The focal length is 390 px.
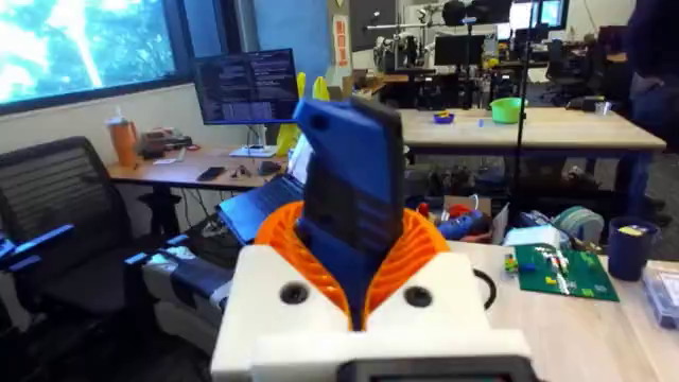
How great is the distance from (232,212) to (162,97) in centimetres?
185.6

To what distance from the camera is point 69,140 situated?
1845 mm

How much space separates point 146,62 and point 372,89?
2.455 metres

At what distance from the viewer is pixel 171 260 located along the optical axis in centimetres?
52.6

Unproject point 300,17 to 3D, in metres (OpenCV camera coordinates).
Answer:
(-0.334, -1.291, 2.979)

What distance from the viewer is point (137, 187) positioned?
2.245 meters

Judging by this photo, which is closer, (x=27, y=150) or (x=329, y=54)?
(x=27, y=150)

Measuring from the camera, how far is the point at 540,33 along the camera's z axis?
7.505 m

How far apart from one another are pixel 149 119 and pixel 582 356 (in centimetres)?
265.8

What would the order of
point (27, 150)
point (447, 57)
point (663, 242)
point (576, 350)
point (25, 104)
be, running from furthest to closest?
1. point (447, 57)
2. point (663, 242)
3. point (25, 104)
4. point (27, 150)
5. point (576, 350)

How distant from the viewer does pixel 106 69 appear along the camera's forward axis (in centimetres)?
233.6

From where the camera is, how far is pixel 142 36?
2560 millimetres

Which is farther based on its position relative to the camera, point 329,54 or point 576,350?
point 329,54

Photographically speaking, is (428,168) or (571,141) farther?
(428,168)

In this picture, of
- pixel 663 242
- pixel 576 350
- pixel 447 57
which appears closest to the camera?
pixel 576 350

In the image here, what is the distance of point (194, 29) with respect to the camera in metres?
2.948

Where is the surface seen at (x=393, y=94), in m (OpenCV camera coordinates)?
(0.612, -1.135, 4.865)

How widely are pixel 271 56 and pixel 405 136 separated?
34.49 inches

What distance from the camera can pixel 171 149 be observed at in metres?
2.338

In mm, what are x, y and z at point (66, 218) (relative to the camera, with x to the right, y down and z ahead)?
(-1284, 151, 1790)

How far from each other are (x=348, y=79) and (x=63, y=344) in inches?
83.97

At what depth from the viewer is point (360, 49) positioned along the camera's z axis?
244.18 inches

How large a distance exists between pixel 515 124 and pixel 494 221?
1.437m
